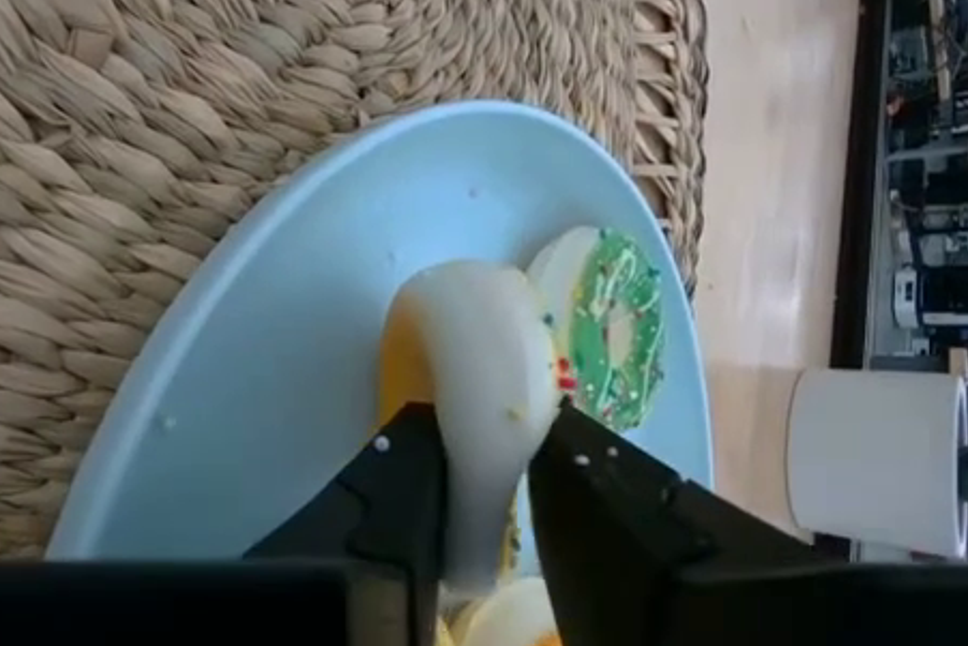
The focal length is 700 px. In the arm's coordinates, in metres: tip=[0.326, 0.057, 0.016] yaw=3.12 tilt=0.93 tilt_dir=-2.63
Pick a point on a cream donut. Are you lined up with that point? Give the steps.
Cream donut: pixel (468, 357)
Going straight down, the gripper lands at: (383, 411)
Gap right in the picture ≈ -0.018 m, after correcting for the viewing angle (in raw pixels, the point is right of the landing spot)
Gap up in the picture ≈ 0.011 m
Picture right, in the arm's axes = (cos(yaw), sin(yaw)) = (cos(3.12), sin(3.12)) = (-1.000, 0.022)
Picture up, in the arm's axes = (-sin(yaw), cos(yaw)) = (-0.022, -1.000)
Move = gap right * picture right + gap up * picture up = -0.018 * (-1.000, 0.022) + 0.011 * (-0.022, -1.000) = (0.018, -0.011) m
New position = tip + move = (0.326, 0.057) + (0.018, -0.011) = (0.344, 0.046) m
Distance to move = sqrt(0.018^2 + (-0.011)^2) = 0.021 m
Lined up (within 0.02 m)? 0.021 >= 0.02, so no
